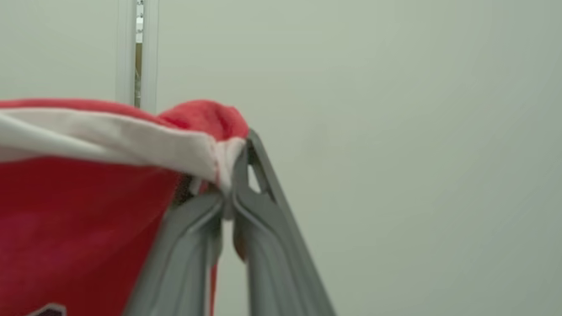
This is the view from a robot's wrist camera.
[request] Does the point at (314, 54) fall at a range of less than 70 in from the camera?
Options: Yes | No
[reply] Yes
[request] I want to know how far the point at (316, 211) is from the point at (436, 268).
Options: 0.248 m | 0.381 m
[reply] 0.248 m
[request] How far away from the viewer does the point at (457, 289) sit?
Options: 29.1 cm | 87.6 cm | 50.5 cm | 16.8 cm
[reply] 87.6 cm
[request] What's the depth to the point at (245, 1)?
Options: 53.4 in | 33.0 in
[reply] 33.0 in
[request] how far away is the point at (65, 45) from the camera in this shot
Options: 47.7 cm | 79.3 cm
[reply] 79.3 cm
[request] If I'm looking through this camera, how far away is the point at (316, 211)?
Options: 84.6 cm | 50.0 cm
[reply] 84.6 cm
